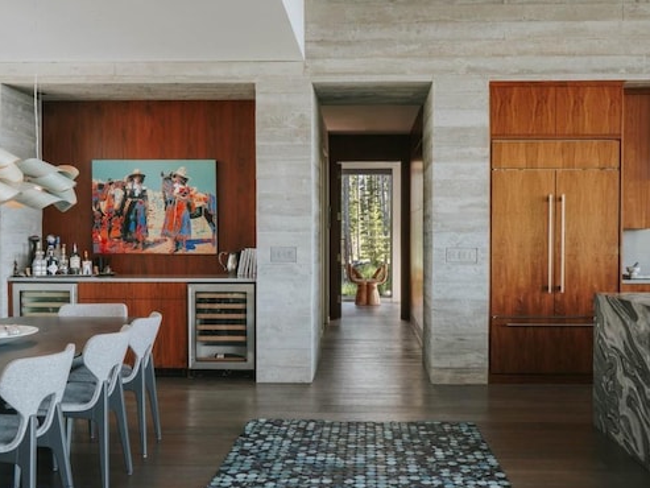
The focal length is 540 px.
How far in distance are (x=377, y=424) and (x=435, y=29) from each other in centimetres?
337

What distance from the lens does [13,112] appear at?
5363 millimetres

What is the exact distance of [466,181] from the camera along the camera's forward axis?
4791 millimetres

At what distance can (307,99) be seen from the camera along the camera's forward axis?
4902 millimetres

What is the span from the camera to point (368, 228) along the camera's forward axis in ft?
36.6

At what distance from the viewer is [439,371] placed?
4832 millimetres

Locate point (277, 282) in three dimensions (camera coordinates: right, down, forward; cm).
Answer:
(-43, 35, 496)

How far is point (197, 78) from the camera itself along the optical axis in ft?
16.4

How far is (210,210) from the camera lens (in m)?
5.75

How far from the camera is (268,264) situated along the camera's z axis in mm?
4960

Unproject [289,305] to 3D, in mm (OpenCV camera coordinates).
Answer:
(-320, 559, 4949)

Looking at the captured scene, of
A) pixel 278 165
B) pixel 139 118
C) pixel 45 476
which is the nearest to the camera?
pixel 45 476

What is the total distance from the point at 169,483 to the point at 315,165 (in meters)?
3.24

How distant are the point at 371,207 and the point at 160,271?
20.0 ft

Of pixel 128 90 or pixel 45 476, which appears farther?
pixel 128 90

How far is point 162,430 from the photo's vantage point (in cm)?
379

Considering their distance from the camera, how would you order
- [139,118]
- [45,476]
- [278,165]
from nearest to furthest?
[45,476] < [278,165] < [139,118]

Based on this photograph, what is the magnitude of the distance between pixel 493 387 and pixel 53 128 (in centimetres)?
513

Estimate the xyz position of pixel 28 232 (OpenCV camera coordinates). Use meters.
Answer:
(-2.97, -0.11, 5.61)

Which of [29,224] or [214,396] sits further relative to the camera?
[29,224]

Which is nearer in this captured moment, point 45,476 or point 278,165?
point 45,476

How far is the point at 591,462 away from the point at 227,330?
10.6 ft

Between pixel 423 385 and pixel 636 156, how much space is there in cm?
296
